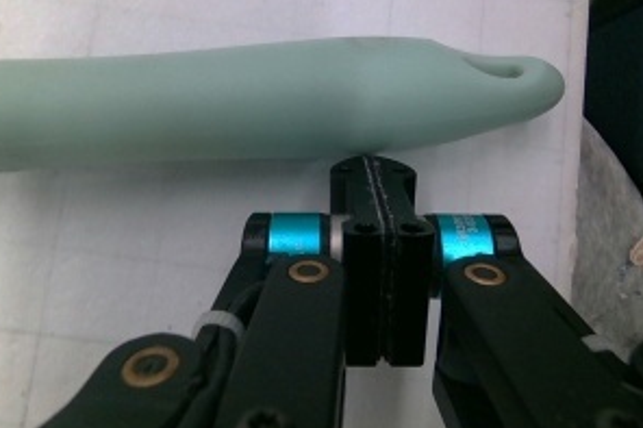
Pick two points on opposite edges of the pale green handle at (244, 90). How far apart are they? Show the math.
True size: about 2.3 cm
Opposite edges: (242, 48), (248, 157)
Size in pixels = sqrt((248 - 242)^2 + (157 - 48)^2) = 109 px
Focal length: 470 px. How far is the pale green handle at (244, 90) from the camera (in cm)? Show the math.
Depth = focal length * true size / size in pixels = 470 * 2.3 / 109 = 9.9 cm
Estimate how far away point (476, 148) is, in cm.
11.6
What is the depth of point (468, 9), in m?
0.120
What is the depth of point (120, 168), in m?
0.111
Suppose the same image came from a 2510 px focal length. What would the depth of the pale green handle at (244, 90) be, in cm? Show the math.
Depth = focal length * true size / size in pixels = 2510 * 2.3 / 109 = 53.0 cm
